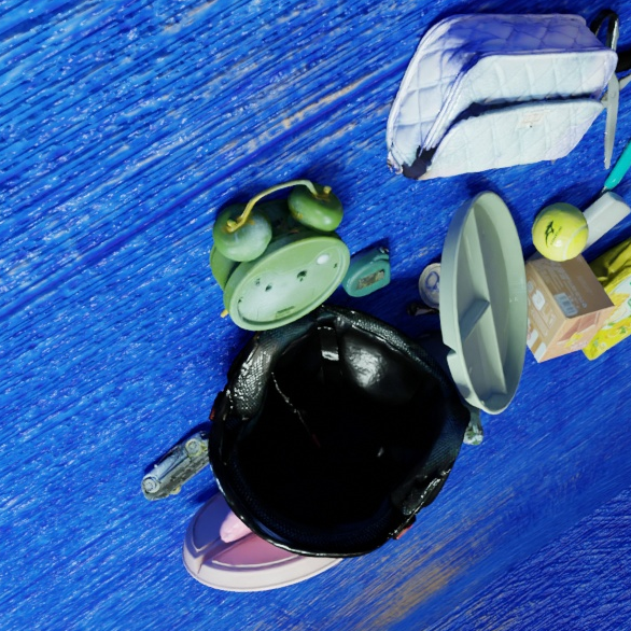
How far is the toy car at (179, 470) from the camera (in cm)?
108.1
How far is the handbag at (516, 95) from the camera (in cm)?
83.8
